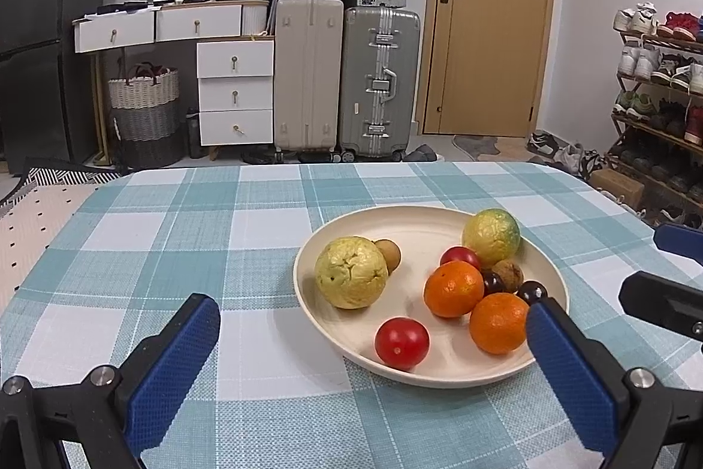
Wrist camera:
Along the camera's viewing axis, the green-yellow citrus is 0.323 meters out.
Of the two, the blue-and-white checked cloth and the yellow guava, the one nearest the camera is the blue-and-white checked cloth.
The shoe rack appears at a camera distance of 1.444 meters.
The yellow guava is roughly 0.056 meters across.
